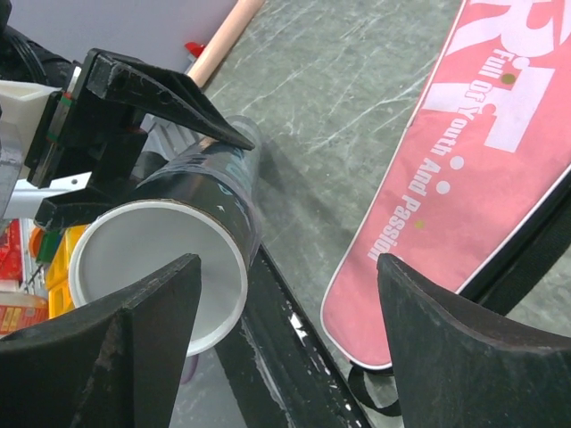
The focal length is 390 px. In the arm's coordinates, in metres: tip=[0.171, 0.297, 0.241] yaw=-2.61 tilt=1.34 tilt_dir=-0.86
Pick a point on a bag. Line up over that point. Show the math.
Bag: pixel (542, 109)
Going straight down, the gripper lands at: (462, 324)
Error right in the image ≈ 0.096 m
Error up in the image ≈ 0.161 m
Image right, in the arm's axes = (cos(yaw), sin(yaw)) = (cos(-2.61), sin(-2.61)) = (-0.862, -0.507)
Image up, in the arm's axes = (-sin(yaw), cos(yaw)) = (0.507, -0.862)
Move = error right × image right + error up × image up = 0.096 × (-0.862, -0.507) + 0.161 × (0.507, -0.862) = (-0.001, -0.187) m
Target = tip + move = (0.171, 0.297) + (-0.001, -0.187) = (0.170, 0.110) m
Distance to move = √((-0.001)² + (-0.187)²) = 0.187 m
Lined up to begin with (within 0.02 m)? 0.187 ≥ 0.02, so no
